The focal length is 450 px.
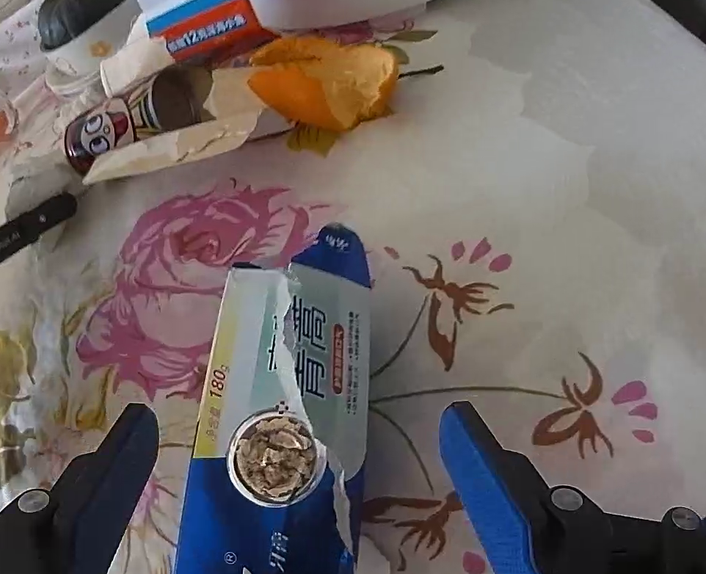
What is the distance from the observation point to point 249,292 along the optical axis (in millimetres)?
152

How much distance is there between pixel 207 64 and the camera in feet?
0.77

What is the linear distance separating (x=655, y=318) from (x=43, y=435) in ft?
1.05

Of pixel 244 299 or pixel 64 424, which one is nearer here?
pixel 244 299

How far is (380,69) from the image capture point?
0.20 meters

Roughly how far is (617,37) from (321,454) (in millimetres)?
277

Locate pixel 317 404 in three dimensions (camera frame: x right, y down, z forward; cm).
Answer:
(-1.0, 3.4, 12.9)

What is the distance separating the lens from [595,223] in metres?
0.17

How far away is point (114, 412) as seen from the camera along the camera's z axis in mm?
207

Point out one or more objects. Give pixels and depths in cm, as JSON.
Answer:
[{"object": "torn blue toothpaste box", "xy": [283, 434], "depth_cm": 12.4}, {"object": "can", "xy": [106, 131], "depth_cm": 23.7}]

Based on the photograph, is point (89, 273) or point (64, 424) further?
point (89, 273)

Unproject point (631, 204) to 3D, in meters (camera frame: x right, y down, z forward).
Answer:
(0.125, -0.036, 0.171)

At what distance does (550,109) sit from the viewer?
20.4 cm

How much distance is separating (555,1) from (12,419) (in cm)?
45.5

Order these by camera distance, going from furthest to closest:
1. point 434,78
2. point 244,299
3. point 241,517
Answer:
point 434,78 > point 244,299 > point 241,517

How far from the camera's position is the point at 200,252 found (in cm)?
23.0

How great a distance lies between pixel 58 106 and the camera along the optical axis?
382mm

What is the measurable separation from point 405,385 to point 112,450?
0.369ft
